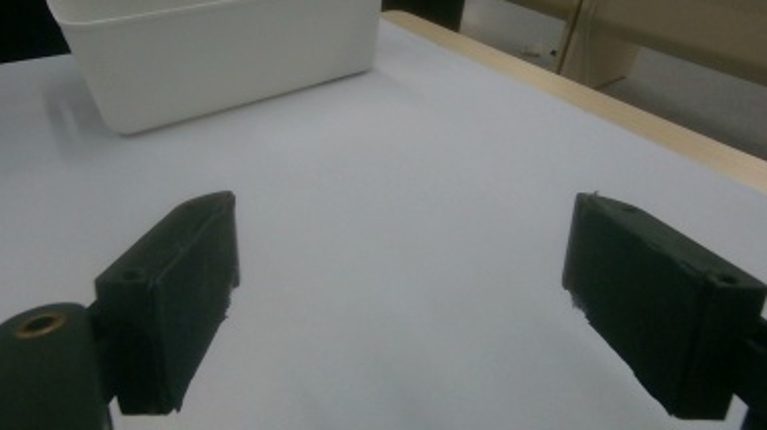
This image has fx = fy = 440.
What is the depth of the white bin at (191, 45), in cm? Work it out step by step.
Physical size ≈ 25.5 cm
Edges: (77, 63), (375, 28)
Apparent size = √((375 − 77)² + (63 − 28)²) = 300 px
Distance from the camera = focal length × physical size / apparent size = 440 × 25.5 / 300 = 37.4 cm
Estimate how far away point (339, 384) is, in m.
0.20
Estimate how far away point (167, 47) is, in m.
0.33
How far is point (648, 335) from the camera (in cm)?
7.6
